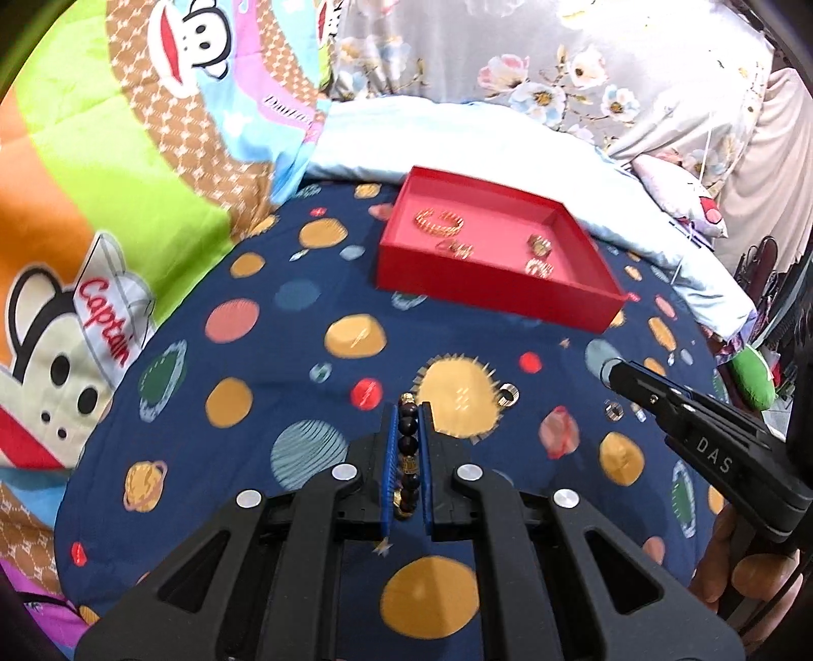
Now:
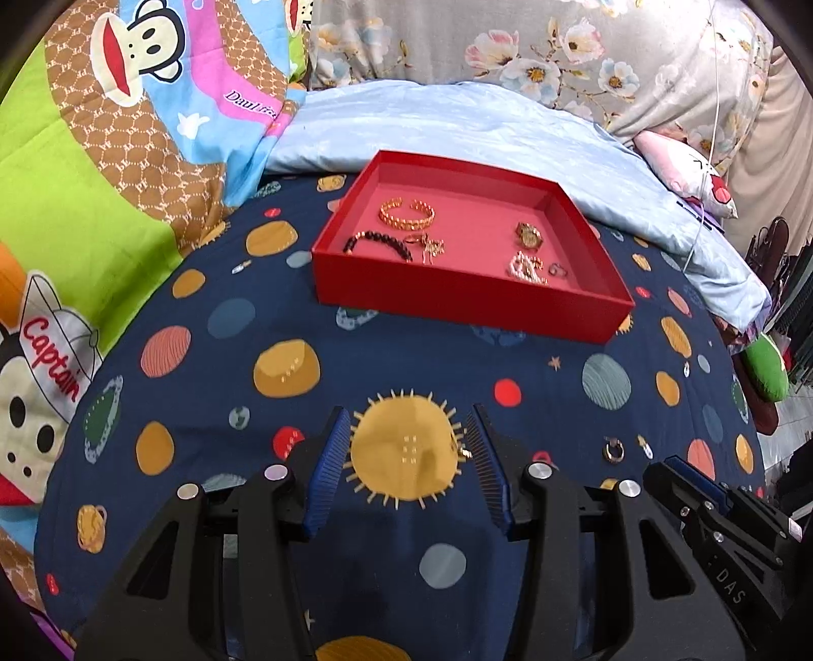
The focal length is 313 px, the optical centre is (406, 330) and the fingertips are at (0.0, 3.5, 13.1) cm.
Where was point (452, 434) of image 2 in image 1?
[493, 388]
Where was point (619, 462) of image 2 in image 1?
[618, 420]
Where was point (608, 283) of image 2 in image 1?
[604, 284]
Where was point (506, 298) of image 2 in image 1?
[526, 291]
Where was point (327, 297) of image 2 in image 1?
[385, 282]
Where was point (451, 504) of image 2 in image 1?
[495, 442]
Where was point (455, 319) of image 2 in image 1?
[487, 306]
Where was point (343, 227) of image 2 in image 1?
[399, 226]
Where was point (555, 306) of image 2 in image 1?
[563, 299]
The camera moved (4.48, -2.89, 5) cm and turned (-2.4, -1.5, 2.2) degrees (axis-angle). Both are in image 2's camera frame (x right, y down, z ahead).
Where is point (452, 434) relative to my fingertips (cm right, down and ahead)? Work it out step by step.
In image 1: (493, 388)
Lens distortion: small
With the camera's turn undone = (493, 388) rotated by (2.4, 1.5, -2.2) degrees = (503, 371)
Parallax in y = 371 − 434 = -63 px
Pixels from centre = 371 − 330 = 41 px
Depth = (focal length × move down − pixels from centre × move ahead) / parallax = (313 × (-2.89) − 41 × 5) / (-63) = (-904.57 − 205) / (-63) = -1109.57 / (-63) = 17.6 cm
Right of the camera ≈ 2.7 cm
Down from the camera ≈ 6.1 cm
Offset = (right, down, depth) − fingertips = (2.7, 6.1, 17.6) − (0.0, 3.5, 13.1) = (2.7, 2.6, 4.5) cm
Between the fingers? no
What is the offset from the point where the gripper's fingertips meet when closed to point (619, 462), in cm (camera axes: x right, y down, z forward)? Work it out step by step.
In image 1: (618, 420)
Lens distortion: too large to triangulate
Depth ≈ 16.4 cm
Right of the camera ≈ 14.6 cm
Down from the camera ≈ 9.1 cm
Offset = (right, down, depth) − fingertips = (14.6, 9.1, 16.4) − (0.0, 3.5, 13.1) = (14.6, 5.6, 3.3) cm
Between the fingers? no
